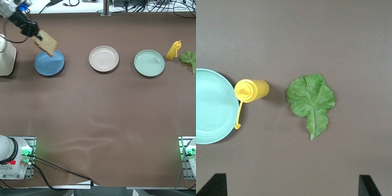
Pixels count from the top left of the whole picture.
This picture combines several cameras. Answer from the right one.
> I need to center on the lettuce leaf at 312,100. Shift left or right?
right
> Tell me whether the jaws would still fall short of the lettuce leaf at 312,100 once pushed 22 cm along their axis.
Yes.
